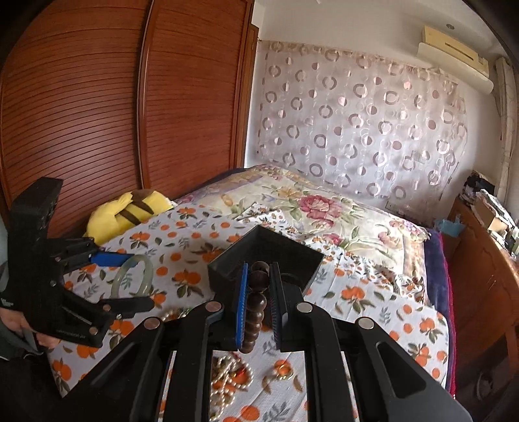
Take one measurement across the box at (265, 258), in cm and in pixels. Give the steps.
Actual size ≈ 16.1 cm
Opposite edges: (215, 258), (322, 259)
Size in the image = √((322 − 215)² + (259 − 258)²) = 107 px
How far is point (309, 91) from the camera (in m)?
1.71
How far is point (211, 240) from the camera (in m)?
0.39
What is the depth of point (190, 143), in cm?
102.3
